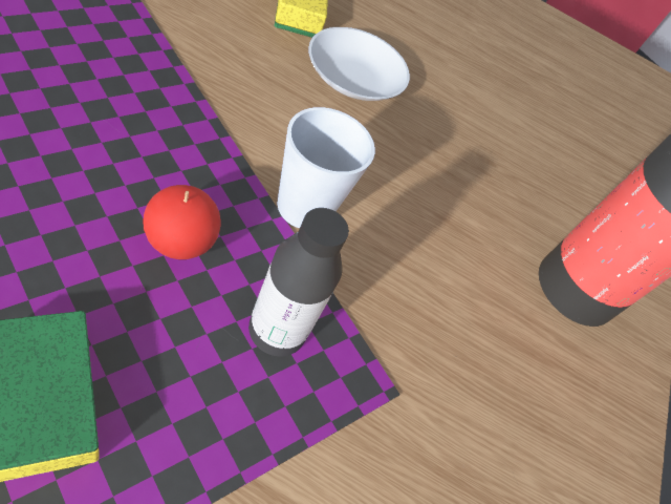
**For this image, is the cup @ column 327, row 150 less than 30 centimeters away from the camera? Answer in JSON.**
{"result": false}

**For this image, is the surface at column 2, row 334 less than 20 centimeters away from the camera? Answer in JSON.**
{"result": false}

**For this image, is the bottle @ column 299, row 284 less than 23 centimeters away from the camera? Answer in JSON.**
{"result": false}

